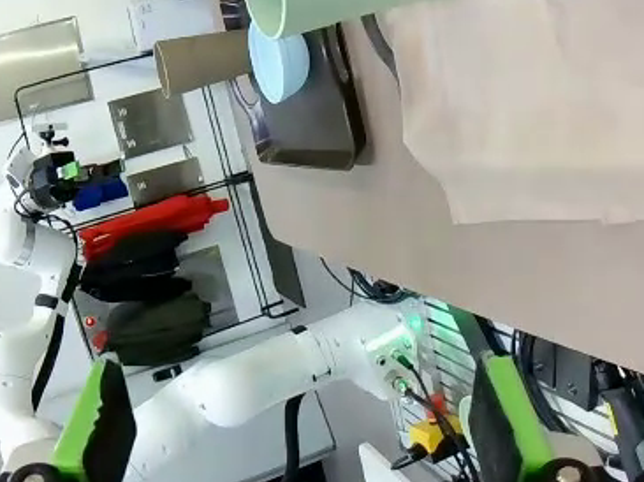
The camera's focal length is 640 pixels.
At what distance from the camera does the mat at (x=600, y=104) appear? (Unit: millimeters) Roughly 369 millimeters.
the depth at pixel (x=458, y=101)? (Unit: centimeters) It's 51.5 centimeters away.
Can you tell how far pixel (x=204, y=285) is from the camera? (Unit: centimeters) 459.9 centimeters, roughly.
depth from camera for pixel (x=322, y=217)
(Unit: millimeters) Estimated at 942 millimeters.
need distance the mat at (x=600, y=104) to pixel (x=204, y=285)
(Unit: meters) About 4.372 meters apart.
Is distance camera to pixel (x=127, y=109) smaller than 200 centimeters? no
